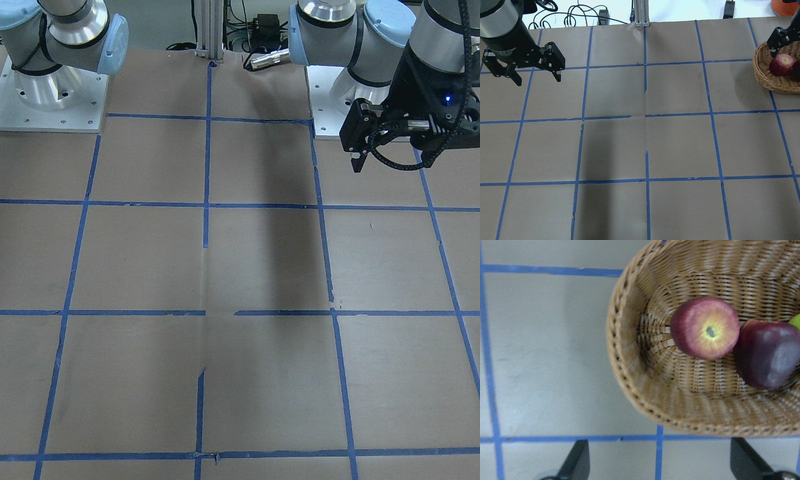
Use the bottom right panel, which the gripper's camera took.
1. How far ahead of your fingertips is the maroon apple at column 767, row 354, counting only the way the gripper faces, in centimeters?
11 cm.
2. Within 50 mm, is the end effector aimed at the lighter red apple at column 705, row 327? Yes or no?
No.
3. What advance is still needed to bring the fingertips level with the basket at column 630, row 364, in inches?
5 in.
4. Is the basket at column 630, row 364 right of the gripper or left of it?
Left.
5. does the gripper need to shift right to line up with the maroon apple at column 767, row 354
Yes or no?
Yes.
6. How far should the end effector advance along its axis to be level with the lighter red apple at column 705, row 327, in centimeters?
10 cm.
